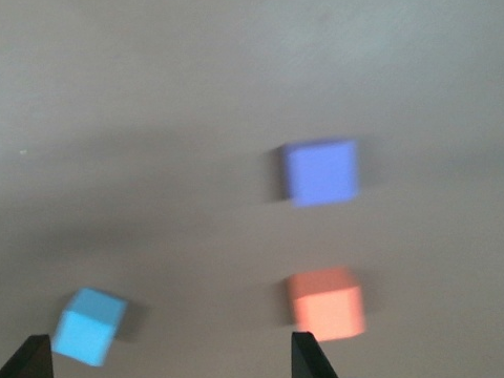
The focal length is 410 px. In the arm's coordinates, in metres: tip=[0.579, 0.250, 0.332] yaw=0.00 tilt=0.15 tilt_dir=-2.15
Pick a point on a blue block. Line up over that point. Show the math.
Blue block: pixel (88, 326)
Spot straight below the gripper: (210, 174)
Gap right in the image ~ -0.145 m
Gap up in the image ~ -0.178 m
Image right, in the arm's axes = (cos(yaw), sin(yaw)) = (cos(0.00), sin(0.00)) = (1.000, 0.000)
Image up, in the arm's axes = (-sin(yaw), cos(yaw)) = (0.000, 1.000)
Move = gap right * image right + gap up * image up = -0.145 * (1.000, 0.000) + (-0.178) * (0.000, 1.000) = (-0.145, -0.178) m
Goal = tip + move = (0.579, 0.250) + (-0.145, -0.178) = (0.434, 0.072) m
Distance to move = sqrt((-0.145)**2 + (-0.178)**2) = 0.230 m
Lined up before moving (within 0.02 m)? 0.230 >= 0.02, so no
